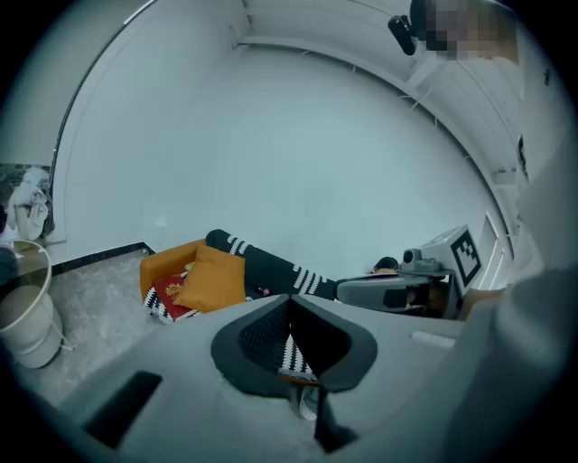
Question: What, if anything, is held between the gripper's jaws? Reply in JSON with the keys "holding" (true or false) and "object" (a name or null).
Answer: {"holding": false, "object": null}

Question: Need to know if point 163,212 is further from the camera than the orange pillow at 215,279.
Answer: Yes.

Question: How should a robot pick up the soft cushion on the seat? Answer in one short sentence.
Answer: Pinch a corner or edge of the cushion firmly and lift it slowly.

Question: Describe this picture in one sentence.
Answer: A fisheye view past a dark gripper shows a pale-walled room with an orange seat and cushion, black-and-white patterned fabric, a white bin at the left, and a person with a blurred face at the upper right.

